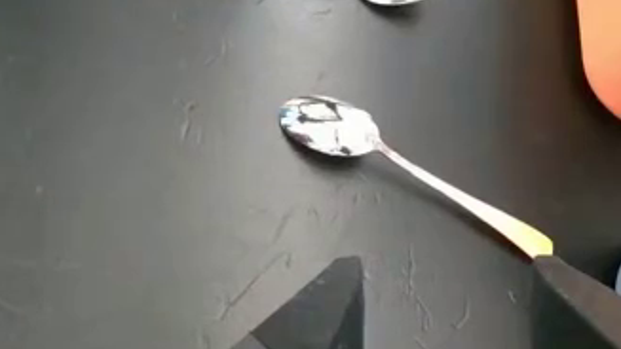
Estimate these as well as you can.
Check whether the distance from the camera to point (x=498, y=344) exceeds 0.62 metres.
no
